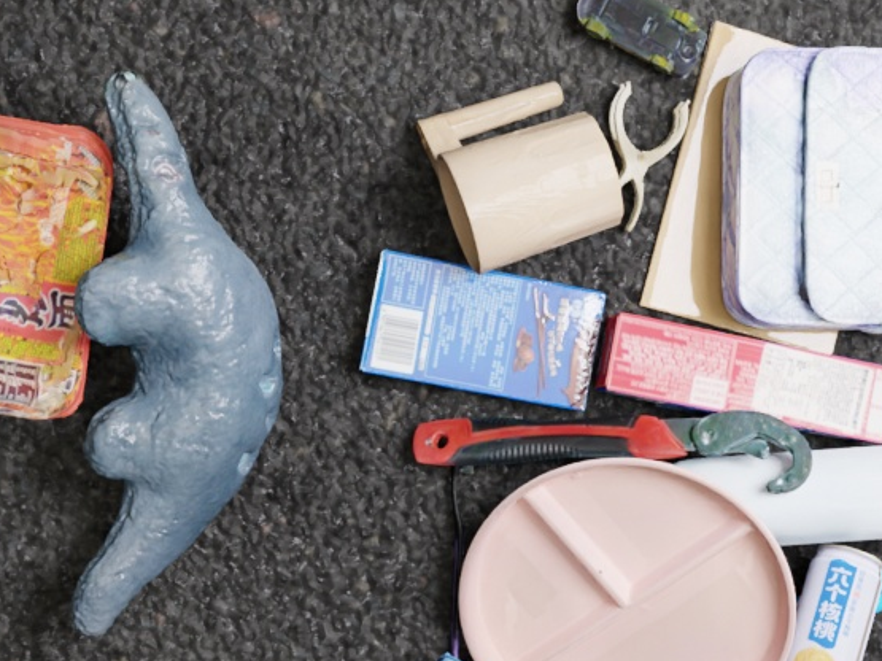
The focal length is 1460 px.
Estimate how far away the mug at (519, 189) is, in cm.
97.9
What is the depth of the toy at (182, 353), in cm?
93.5
